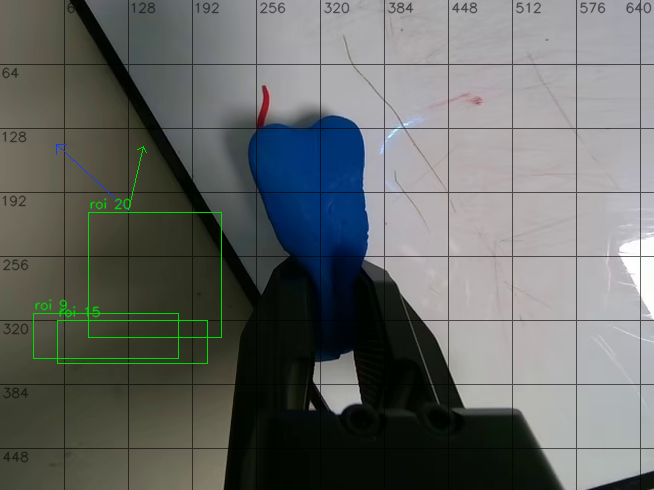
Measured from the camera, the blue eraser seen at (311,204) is 11.7 cm away.
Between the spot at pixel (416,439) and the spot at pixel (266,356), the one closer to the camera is the spot at pixel (416,439).
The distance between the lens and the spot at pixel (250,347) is 8.7 cm.
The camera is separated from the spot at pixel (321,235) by 11.6 cm.
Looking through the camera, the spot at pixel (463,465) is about 6.0 cm away.
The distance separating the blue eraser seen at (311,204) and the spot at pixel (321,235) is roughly 0.9 cm.
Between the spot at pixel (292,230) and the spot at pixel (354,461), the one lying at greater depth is the spot at pixel (292,230).
